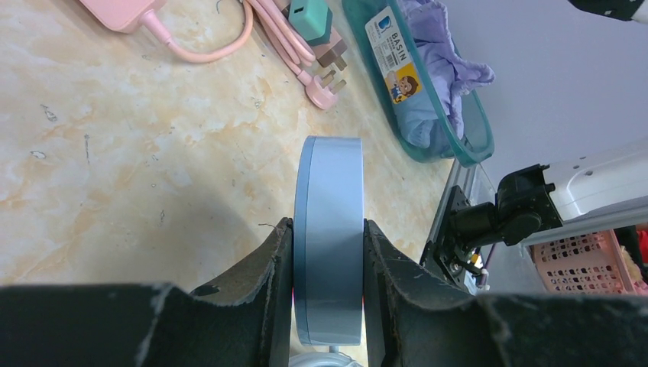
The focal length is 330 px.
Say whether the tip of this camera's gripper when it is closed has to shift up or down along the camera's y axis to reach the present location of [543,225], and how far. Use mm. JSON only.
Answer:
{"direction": "down", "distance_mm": 36}

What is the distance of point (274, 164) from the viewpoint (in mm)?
293

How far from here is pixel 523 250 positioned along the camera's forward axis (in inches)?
31.80

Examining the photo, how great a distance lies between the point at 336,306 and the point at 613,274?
0.890m

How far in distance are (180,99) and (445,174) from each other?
0.478 metres

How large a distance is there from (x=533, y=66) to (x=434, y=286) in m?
0.727

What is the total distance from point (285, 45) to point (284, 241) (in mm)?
273

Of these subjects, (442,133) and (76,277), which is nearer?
(76,277)

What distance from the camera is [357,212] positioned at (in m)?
0.131

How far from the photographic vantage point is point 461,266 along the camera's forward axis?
489 millimetres

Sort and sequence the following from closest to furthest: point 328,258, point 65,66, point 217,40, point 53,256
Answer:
point 328,258, point 53,256, point 65,66, point 217,40

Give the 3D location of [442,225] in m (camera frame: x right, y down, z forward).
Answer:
(0.172, 0.064, 0.500)

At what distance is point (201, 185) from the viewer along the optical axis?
0.234 meters

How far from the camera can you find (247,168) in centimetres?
26.9

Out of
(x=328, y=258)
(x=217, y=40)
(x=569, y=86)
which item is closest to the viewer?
(x=328, y=258)

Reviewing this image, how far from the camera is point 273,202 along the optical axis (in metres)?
0.278

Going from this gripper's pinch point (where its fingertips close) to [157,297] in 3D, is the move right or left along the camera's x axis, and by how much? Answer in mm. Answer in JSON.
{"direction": "left", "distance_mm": 17}

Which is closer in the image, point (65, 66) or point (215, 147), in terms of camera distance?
point (65, 66)

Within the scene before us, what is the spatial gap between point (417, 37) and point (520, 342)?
1.829 ft

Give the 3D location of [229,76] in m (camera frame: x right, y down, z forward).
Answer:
(-0.087, -0.094, 0.288)

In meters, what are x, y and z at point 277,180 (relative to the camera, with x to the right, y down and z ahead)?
(-0.046, -0.002, 0.289)

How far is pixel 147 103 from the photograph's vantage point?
0.735 feet

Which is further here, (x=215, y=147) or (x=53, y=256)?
(x=215, y=147)

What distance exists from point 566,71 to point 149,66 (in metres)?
0.714

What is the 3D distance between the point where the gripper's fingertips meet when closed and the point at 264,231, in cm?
12.4

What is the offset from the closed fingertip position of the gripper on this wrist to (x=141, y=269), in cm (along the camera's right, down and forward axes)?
(-10.8, 3.0, 3.9)

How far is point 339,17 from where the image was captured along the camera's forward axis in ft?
1.604
